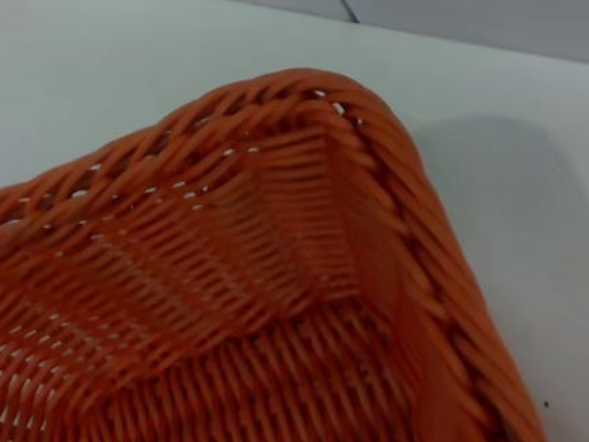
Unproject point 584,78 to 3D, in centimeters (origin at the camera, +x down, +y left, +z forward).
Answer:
(-4.9, -10.0, 28.4)

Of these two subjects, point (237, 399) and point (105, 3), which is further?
point (105, 3)

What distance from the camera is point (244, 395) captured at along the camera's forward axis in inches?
11.37

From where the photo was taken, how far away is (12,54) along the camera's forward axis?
42.5 cm

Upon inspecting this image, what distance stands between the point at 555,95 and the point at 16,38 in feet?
0.923

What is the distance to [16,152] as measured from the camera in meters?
0.394

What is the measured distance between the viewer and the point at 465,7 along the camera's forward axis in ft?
0.936

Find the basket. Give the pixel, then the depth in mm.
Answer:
(229,316), 296 mm

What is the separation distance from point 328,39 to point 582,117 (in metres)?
0.111

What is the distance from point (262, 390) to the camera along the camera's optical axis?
0.288m

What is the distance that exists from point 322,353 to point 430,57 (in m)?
0.121

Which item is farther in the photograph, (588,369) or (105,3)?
(105,3)

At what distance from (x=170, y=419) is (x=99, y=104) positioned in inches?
6.29

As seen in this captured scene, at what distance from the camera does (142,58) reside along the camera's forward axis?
0.383 meters

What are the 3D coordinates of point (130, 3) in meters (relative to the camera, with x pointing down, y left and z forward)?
(-0.108, 0.081, 0.401)

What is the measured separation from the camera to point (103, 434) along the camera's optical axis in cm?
30.5

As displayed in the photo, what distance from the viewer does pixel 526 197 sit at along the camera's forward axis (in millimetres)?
276
